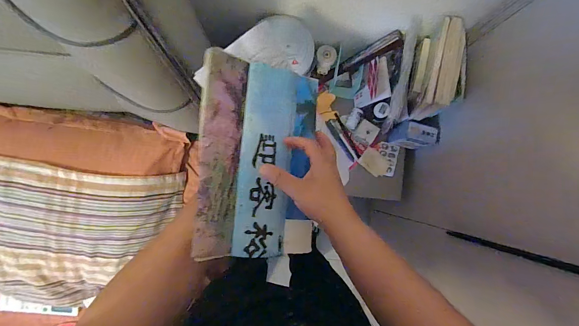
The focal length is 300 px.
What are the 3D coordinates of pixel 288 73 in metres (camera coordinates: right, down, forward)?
(-0.001, -0.130, 0.431)

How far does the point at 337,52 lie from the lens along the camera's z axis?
0.787 metres

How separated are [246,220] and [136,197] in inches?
15.99

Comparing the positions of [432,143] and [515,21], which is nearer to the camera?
[515,21]

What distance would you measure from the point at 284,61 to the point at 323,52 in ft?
1.148

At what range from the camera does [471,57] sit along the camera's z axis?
644 mm

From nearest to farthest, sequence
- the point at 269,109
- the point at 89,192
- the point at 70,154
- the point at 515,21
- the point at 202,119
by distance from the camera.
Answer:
the point at 202,119, the point at 269,109, the point at 515,21, the point at 89,192, the point at 70,154

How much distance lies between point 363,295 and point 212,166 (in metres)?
0.232

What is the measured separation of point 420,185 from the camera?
80.5 cm

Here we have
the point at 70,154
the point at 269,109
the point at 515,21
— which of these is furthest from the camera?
the point at 70,154

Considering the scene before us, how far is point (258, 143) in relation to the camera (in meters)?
0.402

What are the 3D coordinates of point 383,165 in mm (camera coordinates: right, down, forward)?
(267, 8, 849)

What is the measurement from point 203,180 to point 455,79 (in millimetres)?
565

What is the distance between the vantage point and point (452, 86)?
62.2 cm

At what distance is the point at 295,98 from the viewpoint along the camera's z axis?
17.12 inches

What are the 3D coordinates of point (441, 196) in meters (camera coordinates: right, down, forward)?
(0.377, 0.083, 0.736)

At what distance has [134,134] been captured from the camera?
0.701 m

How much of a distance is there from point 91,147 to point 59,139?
8.1 cm

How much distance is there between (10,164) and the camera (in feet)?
2.079

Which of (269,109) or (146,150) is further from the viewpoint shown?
(146,150)

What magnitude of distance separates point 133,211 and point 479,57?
2.705 ft

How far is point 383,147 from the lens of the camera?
2.837ft

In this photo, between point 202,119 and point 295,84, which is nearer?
point 202,119
